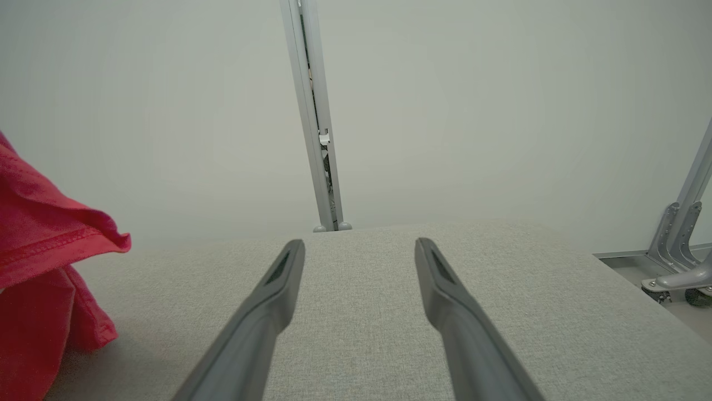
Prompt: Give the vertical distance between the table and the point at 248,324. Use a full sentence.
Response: Measured up from the table, the point at 248,324 is at 16.3 cm.

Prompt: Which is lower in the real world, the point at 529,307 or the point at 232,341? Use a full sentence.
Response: The one that's lower is the point at 529,307.

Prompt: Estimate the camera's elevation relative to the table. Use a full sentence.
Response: The lens's height over the table is 21.4 cm.

